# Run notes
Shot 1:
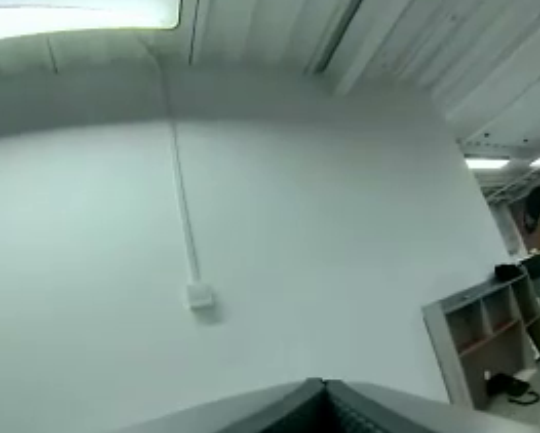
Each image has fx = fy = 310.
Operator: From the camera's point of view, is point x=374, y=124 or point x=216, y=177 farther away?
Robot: Point x=374, y=124
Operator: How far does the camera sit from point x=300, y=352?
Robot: About 1.09 m
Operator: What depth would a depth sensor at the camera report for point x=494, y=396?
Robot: About 1.09 m
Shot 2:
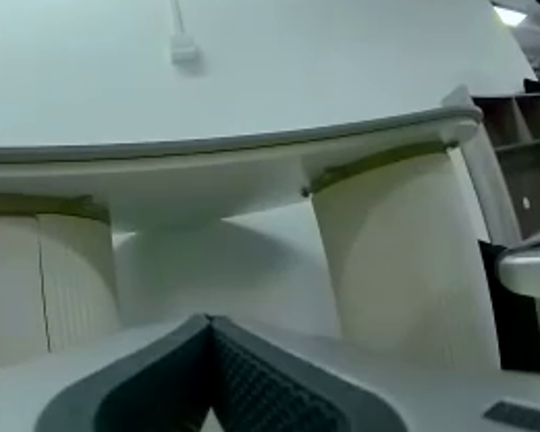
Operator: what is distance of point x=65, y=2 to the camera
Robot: About 0.81 m
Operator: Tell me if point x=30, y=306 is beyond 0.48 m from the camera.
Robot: No
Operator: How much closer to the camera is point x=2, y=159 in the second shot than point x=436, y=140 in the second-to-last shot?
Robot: 1.57 m
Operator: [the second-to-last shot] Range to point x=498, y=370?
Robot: About 1.18 m
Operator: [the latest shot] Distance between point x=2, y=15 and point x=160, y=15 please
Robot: About 0.61 m
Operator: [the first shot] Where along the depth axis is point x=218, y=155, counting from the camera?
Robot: About 1.35 m
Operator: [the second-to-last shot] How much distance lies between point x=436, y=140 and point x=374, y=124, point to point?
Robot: About 0.47 m
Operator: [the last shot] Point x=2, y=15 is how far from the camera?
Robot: About 0.73 m
